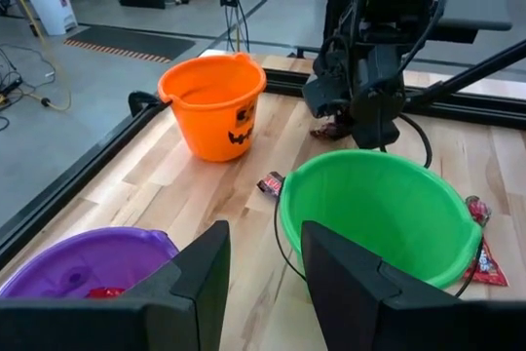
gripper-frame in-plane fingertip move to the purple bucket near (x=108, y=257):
Left by 14 centimeters and down by 12 centimeters
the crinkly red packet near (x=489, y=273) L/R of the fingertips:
Right
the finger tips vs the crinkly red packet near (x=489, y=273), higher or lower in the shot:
Higher
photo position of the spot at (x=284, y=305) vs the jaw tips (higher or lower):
Lower
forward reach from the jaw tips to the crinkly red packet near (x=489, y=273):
21 centimeters
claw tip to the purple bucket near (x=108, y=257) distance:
24 centimeters
